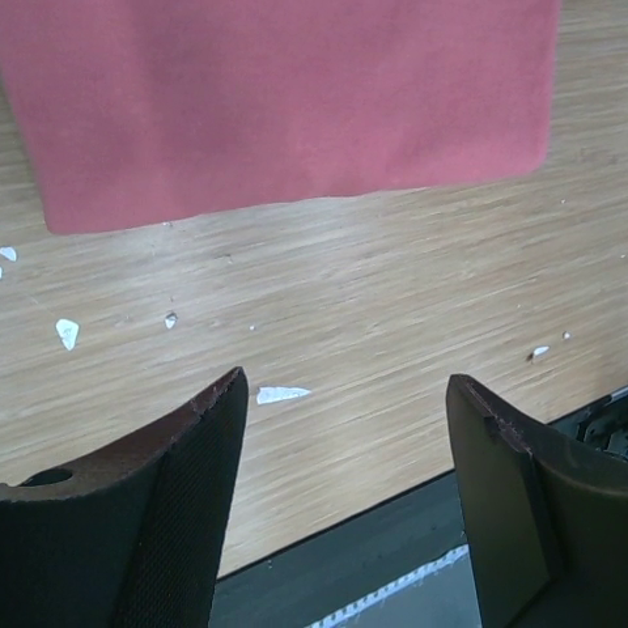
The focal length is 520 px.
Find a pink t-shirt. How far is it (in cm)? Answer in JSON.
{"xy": [283, 105], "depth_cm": 23.5}
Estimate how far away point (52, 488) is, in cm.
6.7
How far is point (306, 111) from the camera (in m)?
0.241
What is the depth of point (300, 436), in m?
0.345
